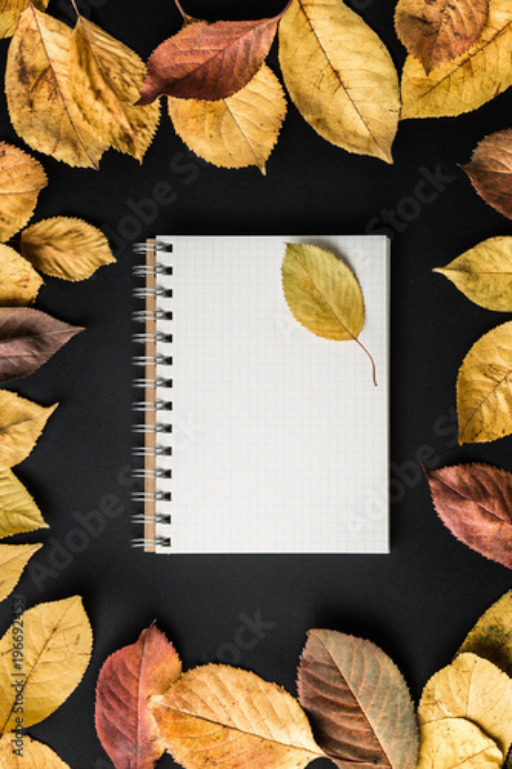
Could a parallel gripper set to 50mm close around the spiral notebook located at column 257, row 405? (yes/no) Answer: no
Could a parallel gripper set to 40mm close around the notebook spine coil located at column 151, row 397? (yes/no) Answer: yes
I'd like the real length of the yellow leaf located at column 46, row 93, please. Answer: approx. 73mm
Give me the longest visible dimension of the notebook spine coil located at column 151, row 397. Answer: approx. 146mm
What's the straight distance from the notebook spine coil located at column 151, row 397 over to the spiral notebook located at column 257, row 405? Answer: approx. 50mm
